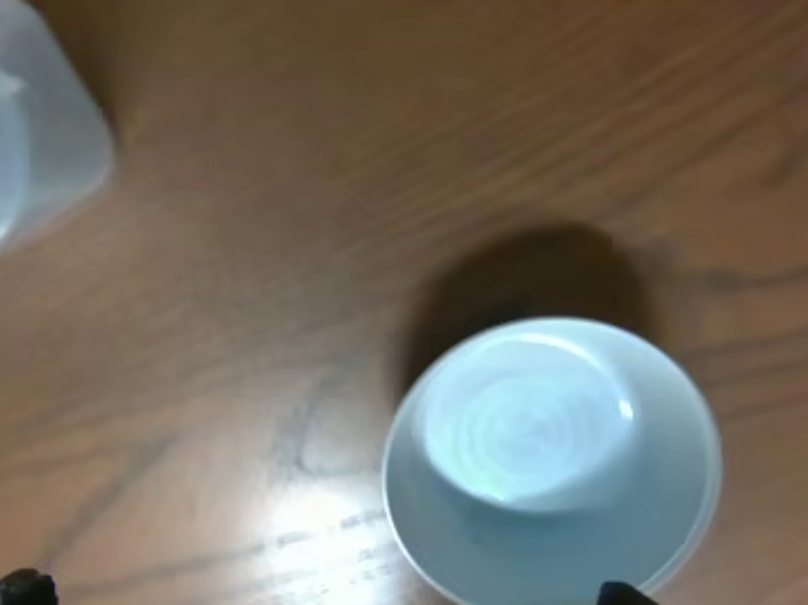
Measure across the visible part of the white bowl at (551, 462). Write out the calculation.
True size ≈ 12.8 cm
Edge pixels: (396, 535), (705, 401)
Apparent size = sqrt((705 - 396)^2 + (535 - 401)^2) = 337 px
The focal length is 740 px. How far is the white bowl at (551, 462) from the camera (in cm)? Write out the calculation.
Depth = focal length * true size / apparent size = 740 * 12.8 / 337 = 28.1 cm
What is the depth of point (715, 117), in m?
0.271
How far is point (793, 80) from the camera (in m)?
0.266
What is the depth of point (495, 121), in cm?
27.9
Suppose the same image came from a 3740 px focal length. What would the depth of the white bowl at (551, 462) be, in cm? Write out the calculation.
Depth = focal length * true size / apparent size = 3740 * 12.8 / 337 = 142.1 cm
